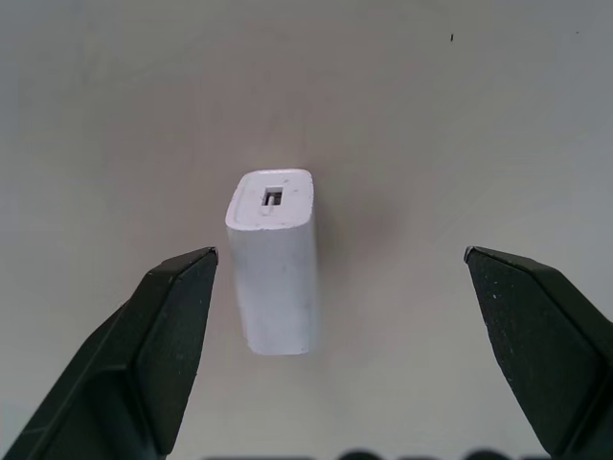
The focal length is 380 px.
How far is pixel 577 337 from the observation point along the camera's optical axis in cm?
6.3

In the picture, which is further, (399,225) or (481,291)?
(399,225)

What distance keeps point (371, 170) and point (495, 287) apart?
5.4cm

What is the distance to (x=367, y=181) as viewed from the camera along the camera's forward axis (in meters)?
0.125

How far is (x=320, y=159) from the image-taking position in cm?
12.2

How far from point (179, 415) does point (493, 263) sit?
7.7 cm

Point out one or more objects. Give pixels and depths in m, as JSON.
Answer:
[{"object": "white charger", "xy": [276, 260], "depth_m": 0.101}]

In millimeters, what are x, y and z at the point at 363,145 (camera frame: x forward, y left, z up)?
(119, -18, 27)

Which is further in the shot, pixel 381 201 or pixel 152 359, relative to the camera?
pixel 381 201

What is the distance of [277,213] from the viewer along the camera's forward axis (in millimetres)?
102

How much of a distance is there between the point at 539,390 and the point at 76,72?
0.456 ft

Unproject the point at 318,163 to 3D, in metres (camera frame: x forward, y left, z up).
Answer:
(0.123, -0.004, 0.022)

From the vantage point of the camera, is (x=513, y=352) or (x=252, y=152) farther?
(x=252, y=152)

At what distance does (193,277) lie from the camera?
0.287 feet

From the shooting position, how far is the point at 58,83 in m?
0.108

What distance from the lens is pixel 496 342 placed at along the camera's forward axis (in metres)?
0.089

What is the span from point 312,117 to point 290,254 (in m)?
0.044

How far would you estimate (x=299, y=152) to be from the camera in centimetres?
12.1
